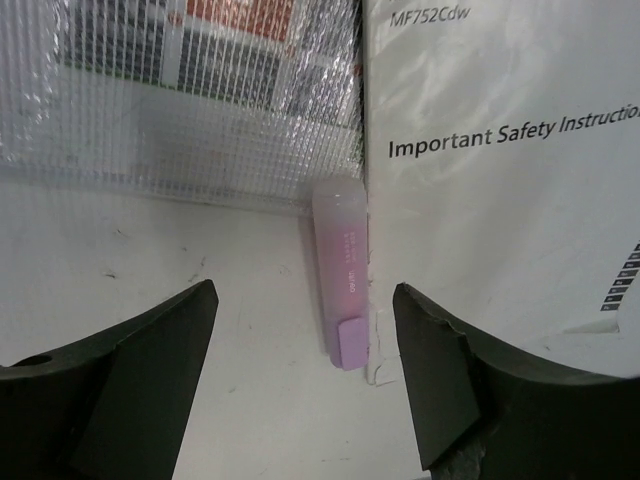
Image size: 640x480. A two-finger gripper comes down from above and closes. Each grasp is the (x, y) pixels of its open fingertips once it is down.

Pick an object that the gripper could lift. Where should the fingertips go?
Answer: [[301, 336], [390, 312]]

